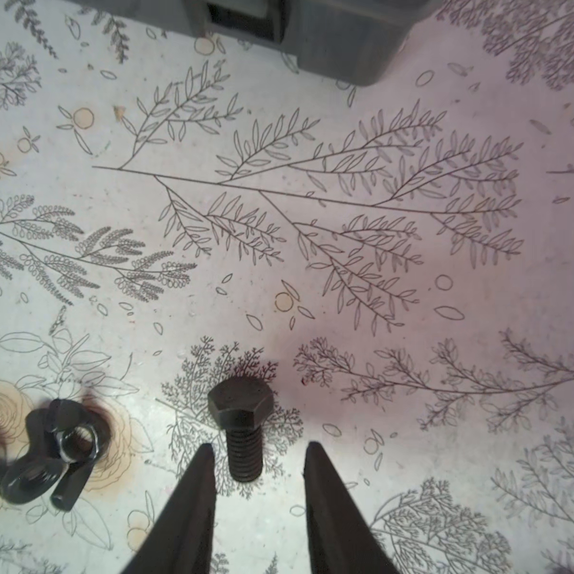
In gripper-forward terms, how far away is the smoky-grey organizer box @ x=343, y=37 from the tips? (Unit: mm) about 52 mm
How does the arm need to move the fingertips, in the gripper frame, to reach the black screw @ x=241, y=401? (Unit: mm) 5 mm to the left; 1 mm up; 21 mm forward
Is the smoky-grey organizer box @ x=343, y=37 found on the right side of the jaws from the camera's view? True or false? true
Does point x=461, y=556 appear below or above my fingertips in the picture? below
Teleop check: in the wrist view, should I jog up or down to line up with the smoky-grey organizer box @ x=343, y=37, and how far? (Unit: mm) 104 mm up
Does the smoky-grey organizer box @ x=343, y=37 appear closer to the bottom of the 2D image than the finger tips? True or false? false
